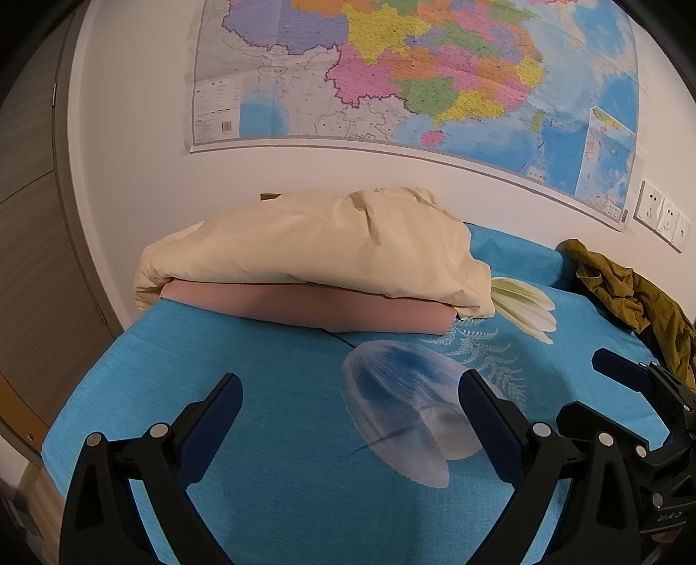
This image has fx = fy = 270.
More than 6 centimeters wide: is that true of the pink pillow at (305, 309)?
nope
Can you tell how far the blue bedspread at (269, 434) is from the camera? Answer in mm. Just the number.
167
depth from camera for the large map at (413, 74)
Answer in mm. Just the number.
291
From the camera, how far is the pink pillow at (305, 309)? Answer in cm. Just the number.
24.2
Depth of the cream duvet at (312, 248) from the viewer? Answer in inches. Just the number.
9.4
